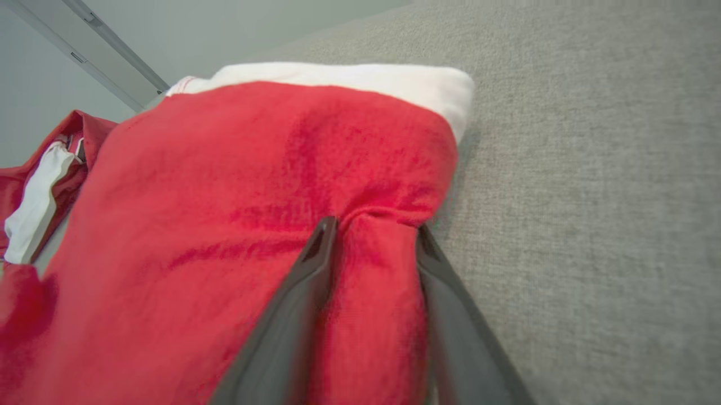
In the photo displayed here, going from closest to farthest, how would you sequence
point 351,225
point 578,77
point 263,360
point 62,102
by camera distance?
1. point 263,360
2. point 351,225
3. point 578,77
4. point 62,102

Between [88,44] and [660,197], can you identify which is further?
[88,44]

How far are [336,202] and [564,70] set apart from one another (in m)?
0.118

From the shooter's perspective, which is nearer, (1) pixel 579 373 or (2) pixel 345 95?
(1) pixel 579 373

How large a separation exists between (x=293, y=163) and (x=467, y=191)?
0.217ft

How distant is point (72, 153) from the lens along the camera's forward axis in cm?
29.0

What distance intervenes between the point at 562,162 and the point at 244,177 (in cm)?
11.5

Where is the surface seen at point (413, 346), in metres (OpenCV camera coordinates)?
(0.014, 0.039, 0.074)

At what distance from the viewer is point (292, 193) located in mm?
101

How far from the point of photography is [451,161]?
0.096m

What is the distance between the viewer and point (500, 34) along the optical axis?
0.155m

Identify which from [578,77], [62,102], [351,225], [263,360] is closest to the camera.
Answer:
[263,360]

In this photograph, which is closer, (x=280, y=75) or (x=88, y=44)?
(x=280, y=75)

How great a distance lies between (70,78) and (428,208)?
3.638 ft

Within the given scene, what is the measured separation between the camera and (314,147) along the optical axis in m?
0.100

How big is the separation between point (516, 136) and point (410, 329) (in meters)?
0.086

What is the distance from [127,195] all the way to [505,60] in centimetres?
18.5

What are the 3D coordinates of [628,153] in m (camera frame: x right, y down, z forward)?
(0.091, -0.016, 0.090)

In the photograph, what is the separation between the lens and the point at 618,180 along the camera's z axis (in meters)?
0.087

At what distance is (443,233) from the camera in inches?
4.01

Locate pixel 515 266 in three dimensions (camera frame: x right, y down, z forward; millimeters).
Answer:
(49, 20, 87)

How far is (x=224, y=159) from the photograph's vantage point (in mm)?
105

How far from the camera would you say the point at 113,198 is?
0.367 ft
